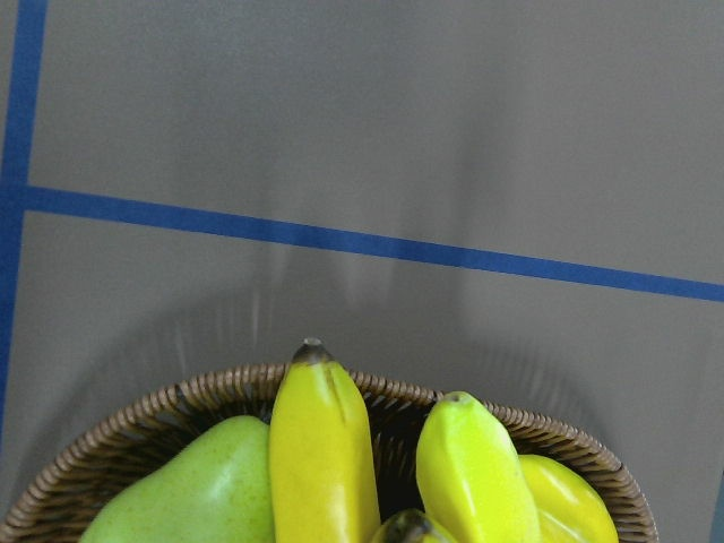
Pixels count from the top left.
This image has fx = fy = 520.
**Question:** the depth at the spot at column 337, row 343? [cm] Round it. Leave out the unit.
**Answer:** 25

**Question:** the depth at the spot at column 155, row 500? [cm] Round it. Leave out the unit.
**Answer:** 19

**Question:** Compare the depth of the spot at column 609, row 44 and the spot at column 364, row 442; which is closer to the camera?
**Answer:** spot at column 364, row 442

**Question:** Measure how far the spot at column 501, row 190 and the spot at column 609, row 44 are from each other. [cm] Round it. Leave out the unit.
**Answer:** 10

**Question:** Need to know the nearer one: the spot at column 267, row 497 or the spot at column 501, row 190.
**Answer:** spot at column 267, row 497

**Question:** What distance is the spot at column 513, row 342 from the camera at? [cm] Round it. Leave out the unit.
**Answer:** 28

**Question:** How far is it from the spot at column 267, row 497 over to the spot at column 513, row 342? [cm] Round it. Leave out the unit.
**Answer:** 15

